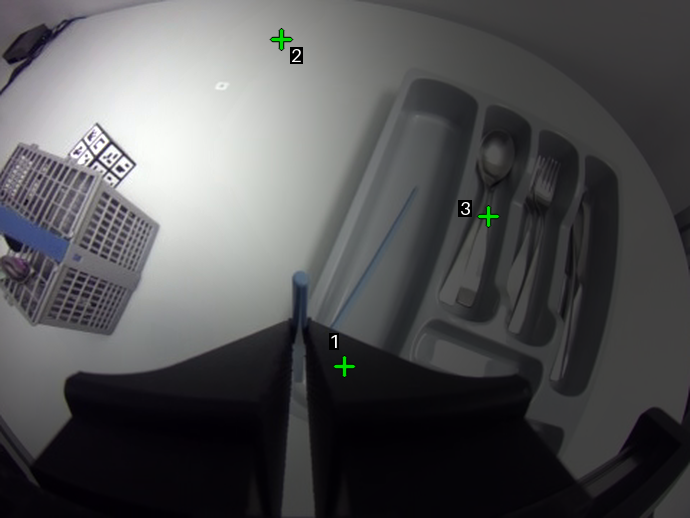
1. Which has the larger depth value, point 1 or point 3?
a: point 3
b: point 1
a
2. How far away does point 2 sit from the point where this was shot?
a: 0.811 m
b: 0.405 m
b
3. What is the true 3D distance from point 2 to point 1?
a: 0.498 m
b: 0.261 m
a
